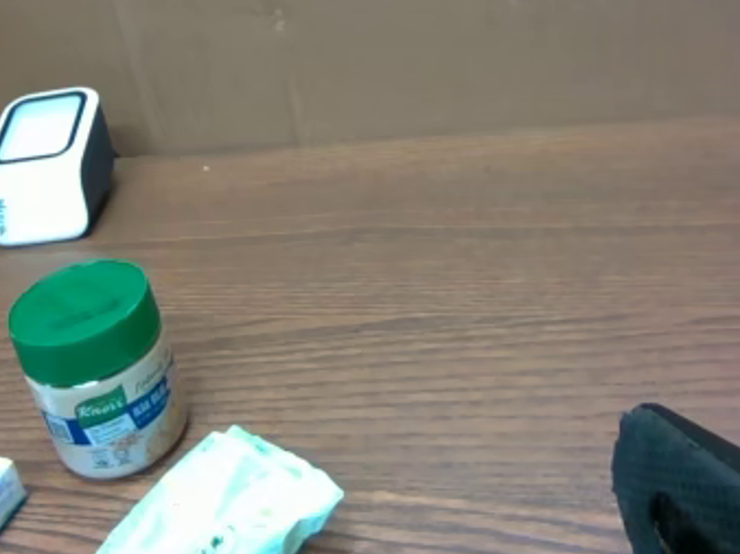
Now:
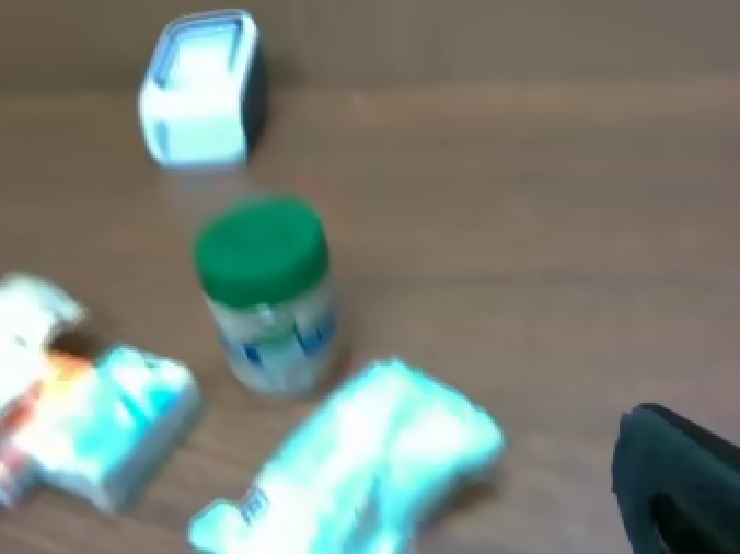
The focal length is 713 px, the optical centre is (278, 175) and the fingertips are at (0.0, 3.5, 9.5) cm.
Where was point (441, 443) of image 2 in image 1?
[279, 508]
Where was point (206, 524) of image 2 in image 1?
out of view
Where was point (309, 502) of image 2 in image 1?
out of view
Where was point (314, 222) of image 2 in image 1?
[142, 284]
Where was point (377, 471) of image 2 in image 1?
[210, 546]
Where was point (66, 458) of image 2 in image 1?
out of view
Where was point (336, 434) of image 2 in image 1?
[167, 511]
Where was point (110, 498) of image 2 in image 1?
out of view
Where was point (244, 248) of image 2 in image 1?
[64, 318]
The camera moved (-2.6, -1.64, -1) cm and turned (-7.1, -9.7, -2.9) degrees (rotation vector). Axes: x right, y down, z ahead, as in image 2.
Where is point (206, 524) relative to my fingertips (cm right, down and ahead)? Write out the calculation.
Match in image 1: out of view, so can't triangulate
Depth by eye ≈ 29.5 cm
Right of the camera = (x − centre x) × depth ÷ focal length = (206 − 278) × 29.5 ÷ 713 = -3.0 cm
Down from the camera = (y − centre y) × depth ÷ focal length = (524 − 175) × 29.5 ÷ 713 = 14.4 cm
From the fingertips = (right, down, depth) − fingertips = (-3.0, 14.4, 29.5) − (0.0, 3.5, 9.5) = (-3.0, 10.9, 20.0) cm
Between the fingers? no
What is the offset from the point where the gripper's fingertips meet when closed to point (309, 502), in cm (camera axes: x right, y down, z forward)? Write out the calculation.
Match in image 1: out of view, so can't triangulate
Depth by eye ≈ 28.3 cm
Right of the camera = (x − centre x) × depth ÷ focal length = (309 − 278) × 28.3 ÷ 713 = 1.2 cm
Down from the camera = (y − centre y) × depth ÷ focal length = (502 − 175) × 28.3 ÷ 713 = 13.0 cm
From the fingertips = (right, down, depth) − fingertips = (1.2, 13.0, 28.3) − (0.0, 3.5, 9.5) = (1.2, 9.5, 18.8) cm
Between the fingers? no
